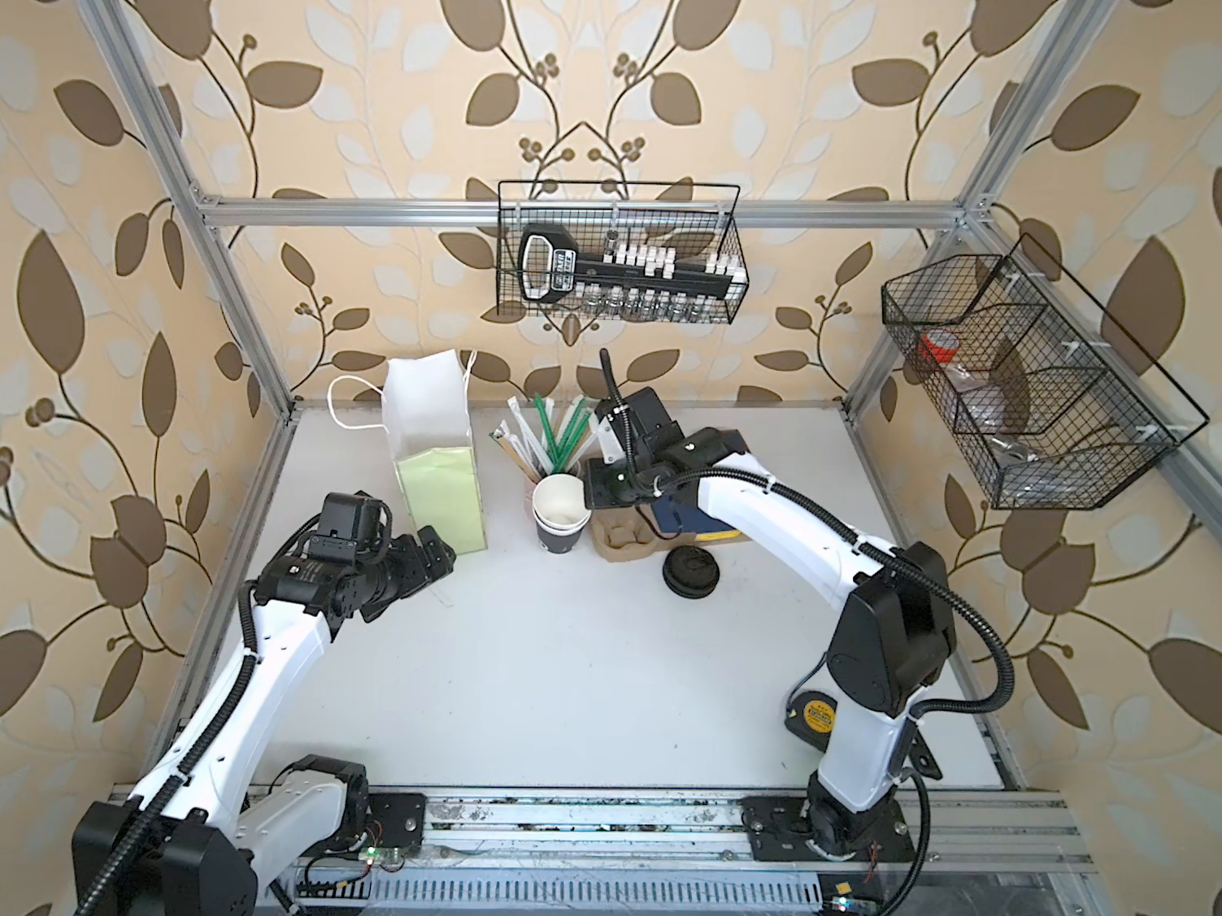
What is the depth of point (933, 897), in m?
0.706
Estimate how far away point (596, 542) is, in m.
0.964
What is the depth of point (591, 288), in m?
0.884
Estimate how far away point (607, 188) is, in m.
0.918
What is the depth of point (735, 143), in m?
0.868
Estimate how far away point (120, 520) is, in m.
0.786
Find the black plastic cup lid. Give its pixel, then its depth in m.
(689, 571), 0.963 m
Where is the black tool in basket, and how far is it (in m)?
(551, 270), 0.861 m
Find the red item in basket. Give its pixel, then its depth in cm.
(935, 343), 87.8 cm
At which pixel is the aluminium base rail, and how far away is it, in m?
(428, 848), 0.739 m
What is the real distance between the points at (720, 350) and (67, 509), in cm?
105.7
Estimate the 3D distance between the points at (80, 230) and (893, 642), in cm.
97.2
